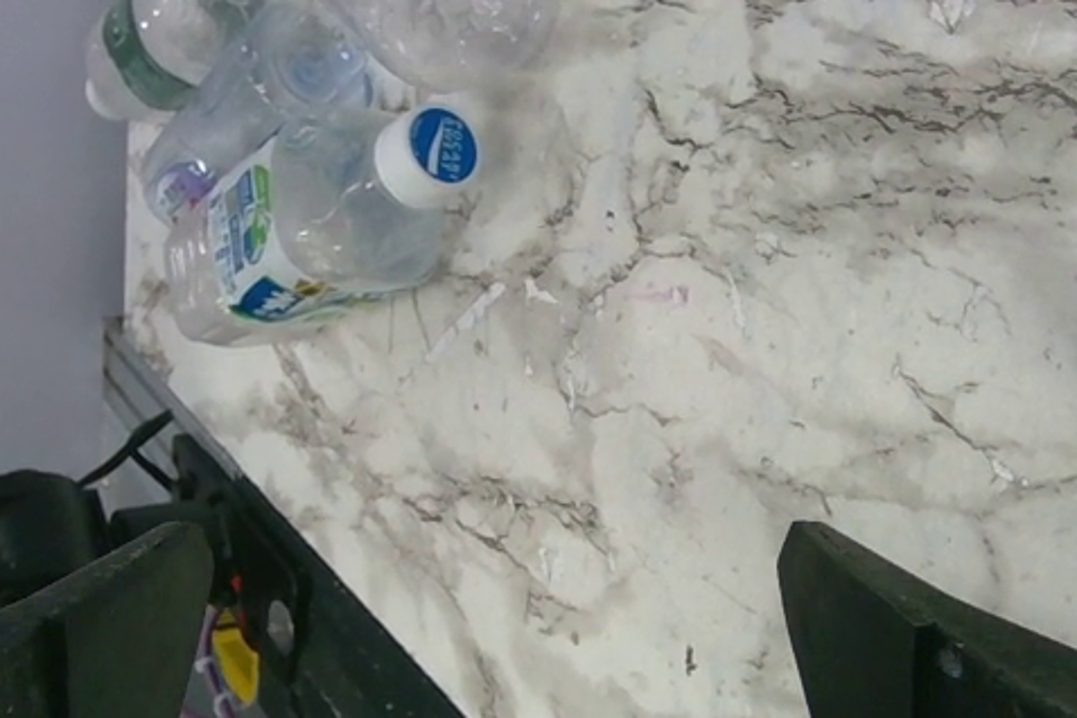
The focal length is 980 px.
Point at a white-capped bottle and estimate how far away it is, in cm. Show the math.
Pixel: (317, 231)
Edge pixels: (284, 125), (355, 301)
Apparent size = √((355 - 284)² + (301 - 125)²) = 190 px
Physical size ≈ 6.6 cm
Depth = focal length · physical size / apparent size = 980 · 6.6 / 190 = 34.0 cm
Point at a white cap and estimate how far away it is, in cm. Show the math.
Pixel: (430, 145)
Edge pixels: (381, 181), (472, 136)
Apparent size = √((472 - 381)² + (181 - 136)²) = 102 px
Physical size ≈ 3.3 cm
Depth = focal length · physical size / apparent size = 980 · 3.3 / 102 = 31.7 cm
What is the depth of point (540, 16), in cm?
30.8
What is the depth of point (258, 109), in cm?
40.5
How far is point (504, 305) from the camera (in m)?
0.347
